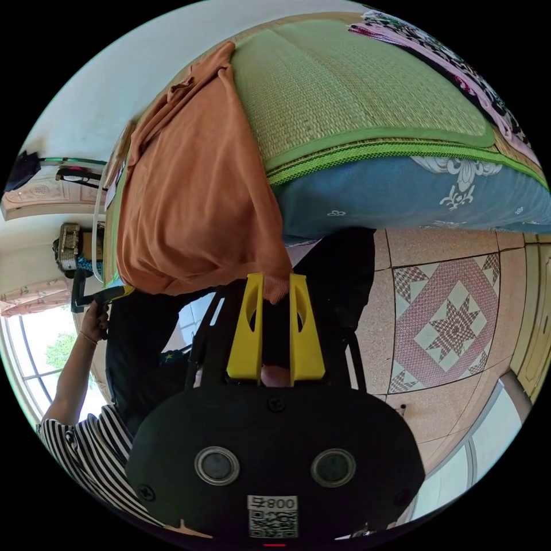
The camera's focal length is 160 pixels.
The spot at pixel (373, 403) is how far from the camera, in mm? 42 mm
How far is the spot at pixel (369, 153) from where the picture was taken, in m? 0.089 m
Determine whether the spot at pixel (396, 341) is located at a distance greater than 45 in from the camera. no
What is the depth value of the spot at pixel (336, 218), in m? 0.184 m
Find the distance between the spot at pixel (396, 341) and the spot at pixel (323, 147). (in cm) 75.3 cm
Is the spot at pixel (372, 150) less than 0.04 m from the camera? no
